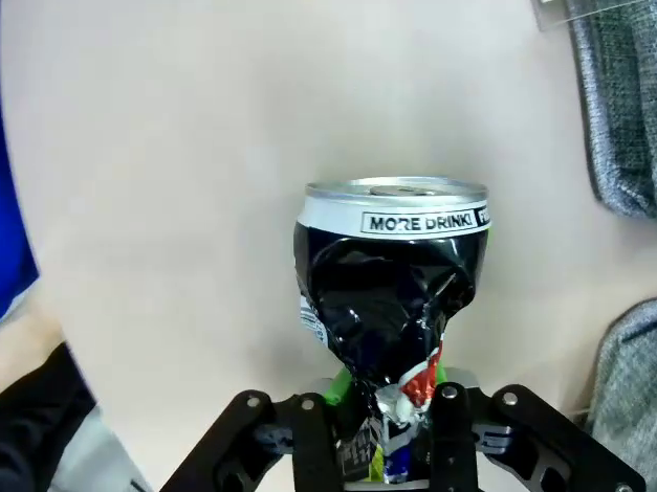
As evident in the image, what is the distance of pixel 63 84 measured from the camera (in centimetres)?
15.4

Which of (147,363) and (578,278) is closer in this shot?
(578,278)

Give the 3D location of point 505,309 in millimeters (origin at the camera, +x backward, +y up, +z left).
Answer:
(-153, -28, -78)

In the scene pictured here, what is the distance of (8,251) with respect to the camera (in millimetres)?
193

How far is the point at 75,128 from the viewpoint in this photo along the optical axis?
0.527 ft

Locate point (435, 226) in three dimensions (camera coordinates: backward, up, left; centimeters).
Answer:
(-9.1, 0.5, -2.6)

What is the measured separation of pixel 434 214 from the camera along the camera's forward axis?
3.59 inches

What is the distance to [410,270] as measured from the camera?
9.2cm

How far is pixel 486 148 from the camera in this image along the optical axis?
0.134 metres

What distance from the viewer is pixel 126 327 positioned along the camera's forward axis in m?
0.195

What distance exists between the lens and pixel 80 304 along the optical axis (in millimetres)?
198

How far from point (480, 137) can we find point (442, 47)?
37mm

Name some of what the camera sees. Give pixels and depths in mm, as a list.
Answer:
- crushed black can (391, 294): 94 mm

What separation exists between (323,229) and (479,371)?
0.117 m

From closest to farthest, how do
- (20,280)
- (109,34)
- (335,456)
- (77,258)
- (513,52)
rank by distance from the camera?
(335,456), (513,52), (109,34), (77,258), (20,280)

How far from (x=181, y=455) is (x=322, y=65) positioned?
10.08 inches

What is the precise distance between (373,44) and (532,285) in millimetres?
119

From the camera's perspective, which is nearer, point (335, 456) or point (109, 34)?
point (335, 456)
